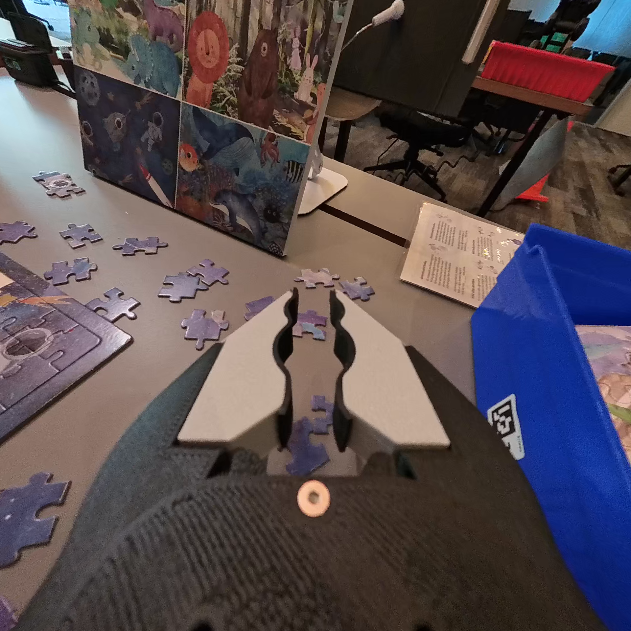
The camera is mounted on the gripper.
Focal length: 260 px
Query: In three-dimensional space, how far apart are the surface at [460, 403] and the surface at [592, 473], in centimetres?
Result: 8.5 centimetres
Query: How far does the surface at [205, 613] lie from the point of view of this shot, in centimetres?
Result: 3.8 centimetres
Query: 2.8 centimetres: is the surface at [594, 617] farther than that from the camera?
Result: yes
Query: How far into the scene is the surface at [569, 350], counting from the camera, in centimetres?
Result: 13.3 centimetres
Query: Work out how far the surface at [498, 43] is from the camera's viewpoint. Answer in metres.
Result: 1.021 metres
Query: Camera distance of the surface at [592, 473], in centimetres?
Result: 10.5 centimetres
